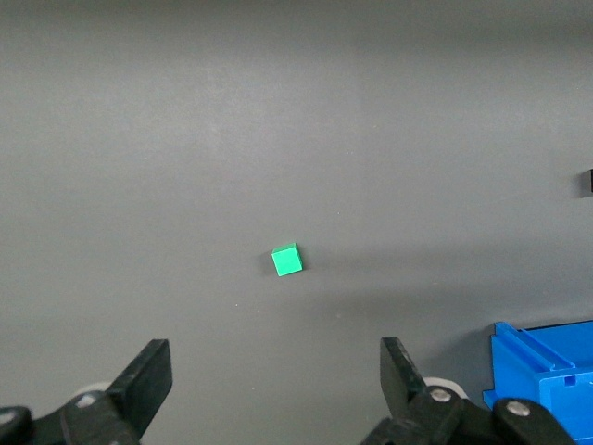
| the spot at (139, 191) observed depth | 21 inches |
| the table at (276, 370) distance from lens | 23 inches |
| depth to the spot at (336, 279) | 22 inches |
